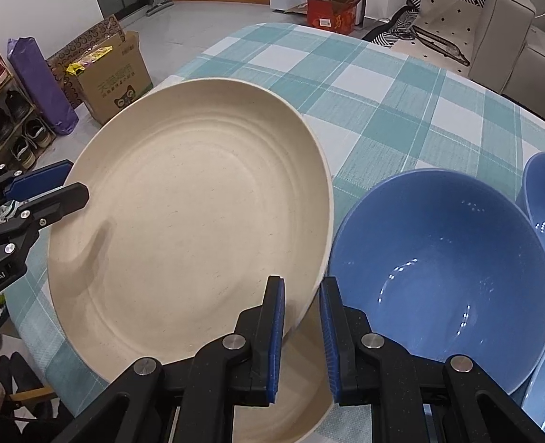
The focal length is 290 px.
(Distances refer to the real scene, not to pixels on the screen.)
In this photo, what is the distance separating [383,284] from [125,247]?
193 mm

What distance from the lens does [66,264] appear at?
16.4 centimetres

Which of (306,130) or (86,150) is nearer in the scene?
(306,130)

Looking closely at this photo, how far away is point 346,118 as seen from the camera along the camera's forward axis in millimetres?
344

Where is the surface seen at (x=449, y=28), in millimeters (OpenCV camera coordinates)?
(1155, -1304, 1362)

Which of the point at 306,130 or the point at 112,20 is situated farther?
the point at 112,20

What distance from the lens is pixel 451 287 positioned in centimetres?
20.8

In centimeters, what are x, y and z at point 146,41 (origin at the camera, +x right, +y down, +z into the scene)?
(-88.5, -119.7, 156.6)

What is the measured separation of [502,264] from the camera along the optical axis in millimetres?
176

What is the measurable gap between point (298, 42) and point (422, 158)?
1.058 feet

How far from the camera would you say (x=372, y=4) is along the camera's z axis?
121.6 centimetres

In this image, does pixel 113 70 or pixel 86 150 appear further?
pixel 113 70

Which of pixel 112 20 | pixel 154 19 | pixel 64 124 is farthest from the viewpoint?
pixel 154 19

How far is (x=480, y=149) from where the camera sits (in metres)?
0.304

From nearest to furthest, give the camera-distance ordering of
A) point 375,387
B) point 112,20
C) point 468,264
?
point 375,387 < point 468,264 < point 112,20

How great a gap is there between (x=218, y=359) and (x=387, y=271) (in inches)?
7.09

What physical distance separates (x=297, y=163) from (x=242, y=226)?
0.153 ft

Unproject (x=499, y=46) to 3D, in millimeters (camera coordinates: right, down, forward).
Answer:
(951, -755, 787)

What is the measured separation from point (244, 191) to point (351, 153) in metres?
0.186

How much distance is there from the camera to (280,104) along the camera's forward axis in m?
0.163

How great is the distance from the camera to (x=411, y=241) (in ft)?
0.706

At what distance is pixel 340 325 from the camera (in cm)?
8.4

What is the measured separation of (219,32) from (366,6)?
0.869 m
